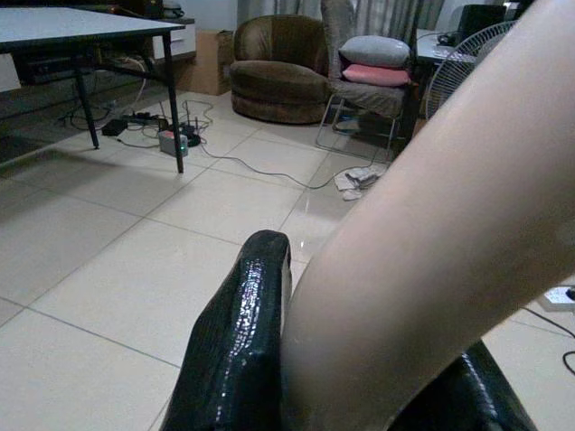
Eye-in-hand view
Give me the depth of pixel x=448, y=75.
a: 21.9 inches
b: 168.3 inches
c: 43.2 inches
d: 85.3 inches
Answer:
c
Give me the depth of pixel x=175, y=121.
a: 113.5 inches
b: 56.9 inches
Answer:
b
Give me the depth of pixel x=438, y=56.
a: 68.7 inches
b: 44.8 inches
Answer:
b
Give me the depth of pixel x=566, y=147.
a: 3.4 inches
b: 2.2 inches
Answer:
b
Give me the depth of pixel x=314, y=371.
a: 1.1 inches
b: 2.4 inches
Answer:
b
